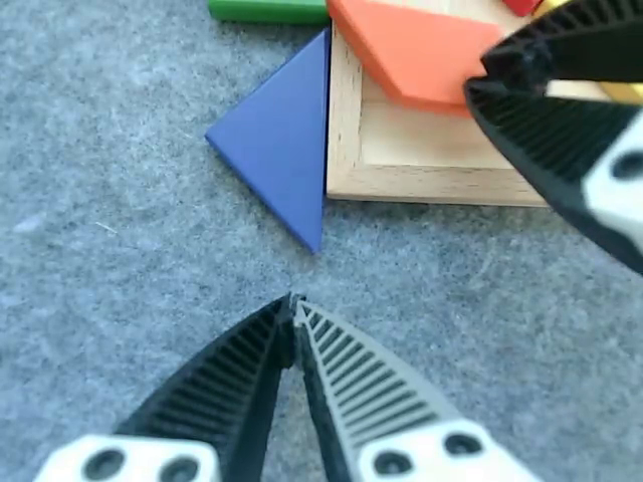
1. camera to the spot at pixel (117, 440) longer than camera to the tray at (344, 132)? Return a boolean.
False
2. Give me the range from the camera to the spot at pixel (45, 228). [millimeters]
134 mm
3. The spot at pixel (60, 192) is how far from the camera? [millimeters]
135 mm
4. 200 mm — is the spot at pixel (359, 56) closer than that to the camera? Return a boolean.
True
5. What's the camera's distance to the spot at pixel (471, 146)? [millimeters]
135 mm
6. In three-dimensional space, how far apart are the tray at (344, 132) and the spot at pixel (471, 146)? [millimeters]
39 mm
